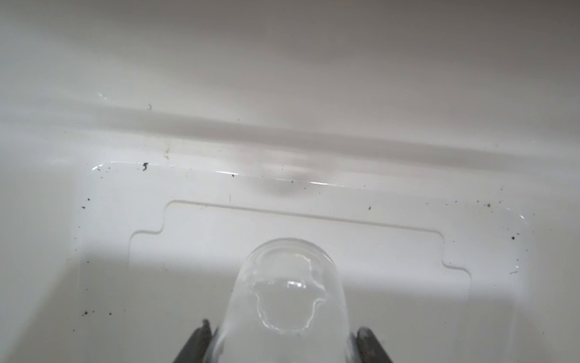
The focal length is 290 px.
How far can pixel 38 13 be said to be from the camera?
166 millimetres

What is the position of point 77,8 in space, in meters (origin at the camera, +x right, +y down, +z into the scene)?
(-0.124, -0.094, 0.165)

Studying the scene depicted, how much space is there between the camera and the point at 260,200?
176mm

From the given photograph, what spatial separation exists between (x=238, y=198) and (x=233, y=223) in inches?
0.56

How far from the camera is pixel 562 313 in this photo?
7.16 inches

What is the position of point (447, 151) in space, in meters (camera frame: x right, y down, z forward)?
(0.093, -0.017, 0.175)

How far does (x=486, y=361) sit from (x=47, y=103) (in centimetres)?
30.7

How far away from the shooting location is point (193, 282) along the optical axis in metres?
0.181

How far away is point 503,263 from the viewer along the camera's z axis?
18.0 centimetres

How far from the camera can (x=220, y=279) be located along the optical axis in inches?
7.12

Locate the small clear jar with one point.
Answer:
(284, 278)

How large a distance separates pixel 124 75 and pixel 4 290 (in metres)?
0.150

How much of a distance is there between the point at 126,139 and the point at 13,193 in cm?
7.9

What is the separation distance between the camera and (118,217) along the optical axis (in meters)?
0.178

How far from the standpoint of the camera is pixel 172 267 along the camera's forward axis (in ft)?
0.591
